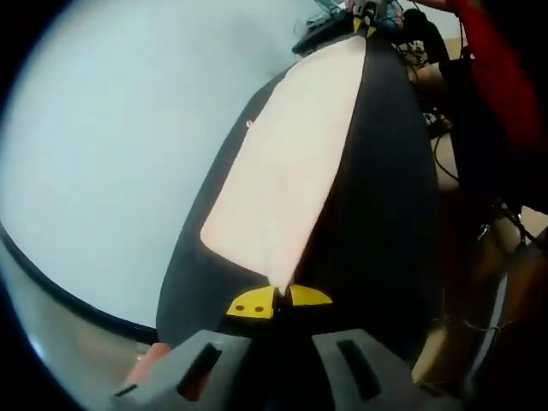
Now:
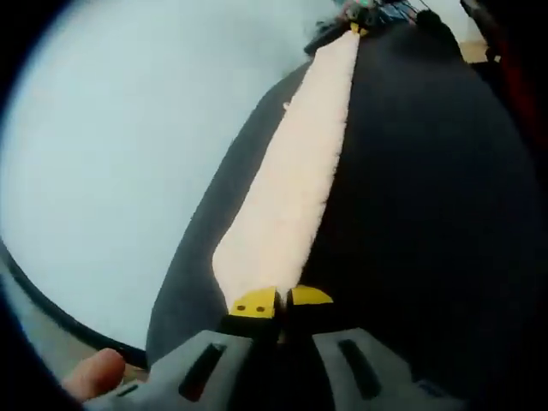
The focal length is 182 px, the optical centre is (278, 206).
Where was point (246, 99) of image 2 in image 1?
[235, 102]
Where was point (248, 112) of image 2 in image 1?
[237, 113]
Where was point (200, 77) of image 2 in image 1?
[194, 84]
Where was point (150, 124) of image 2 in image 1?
[153, 129]
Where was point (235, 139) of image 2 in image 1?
[226, 139]
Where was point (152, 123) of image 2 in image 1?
[155, 128]
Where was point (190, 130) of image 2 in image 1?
[187, 133]
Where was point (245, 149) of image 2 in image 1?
[233, 149]
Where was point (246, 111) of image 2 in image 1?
[235, 113]
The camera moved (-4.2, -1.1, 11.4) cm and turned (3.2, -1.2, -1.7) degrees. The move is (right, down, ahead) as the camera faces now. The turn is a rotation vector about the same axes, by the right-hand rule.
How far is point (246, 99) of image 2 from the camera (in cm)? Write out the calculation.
Match in image 1: (235, 102)
Lens distortion: too large to triangulate
Depth ≈ 67.7 cm
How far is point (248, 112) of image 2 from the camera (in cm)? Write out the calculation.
Match in image 1: (237, 113)
Lens distortion: too large to triangulate
Depth ≈ 68.4 cm
